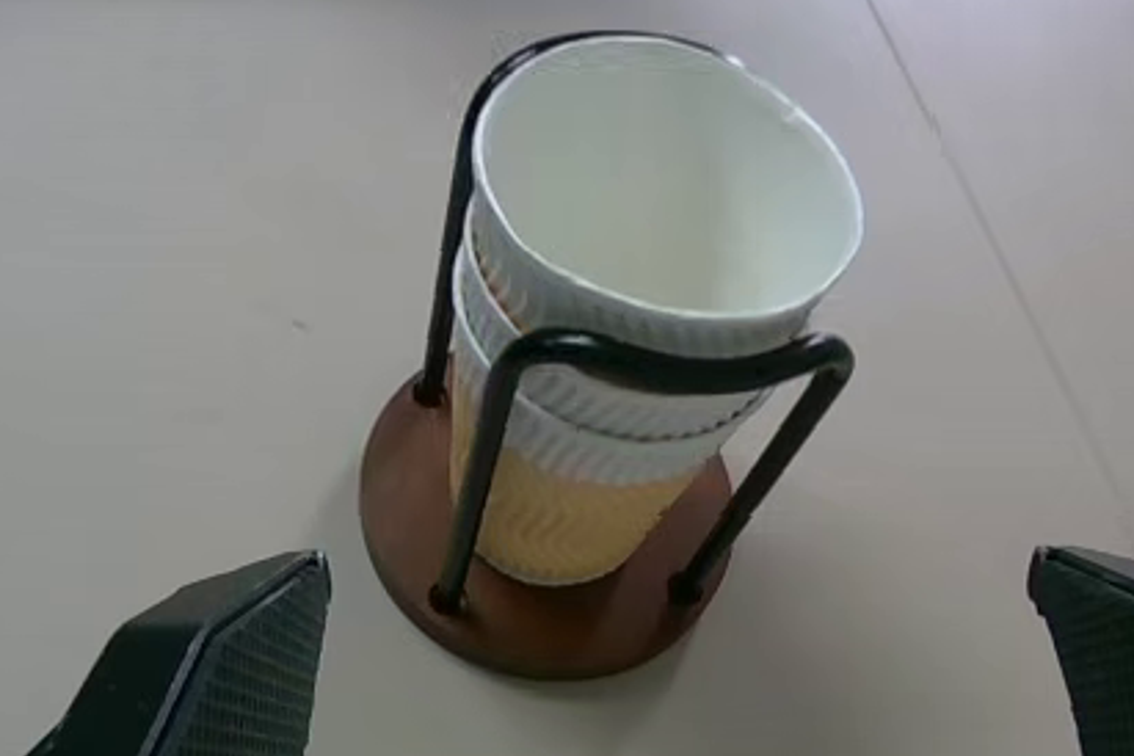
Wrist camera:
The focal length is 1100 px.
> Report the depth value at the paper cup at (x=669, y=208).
~9.5in
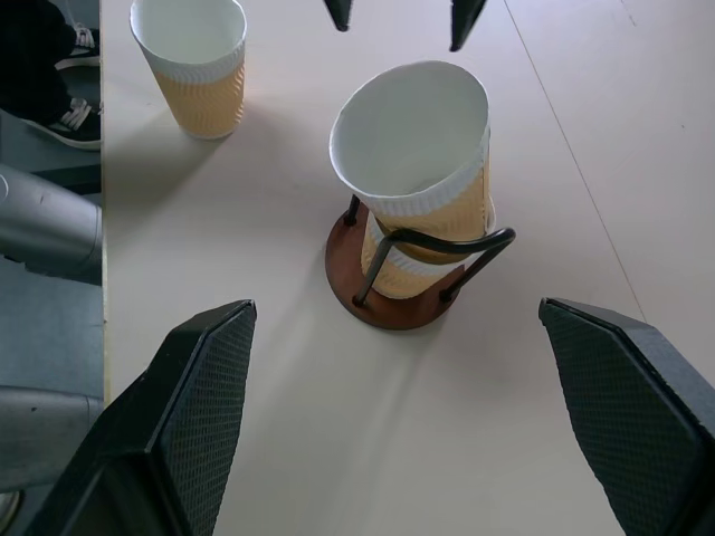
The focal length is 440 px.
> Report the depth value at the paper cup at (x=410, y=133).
~9.3in
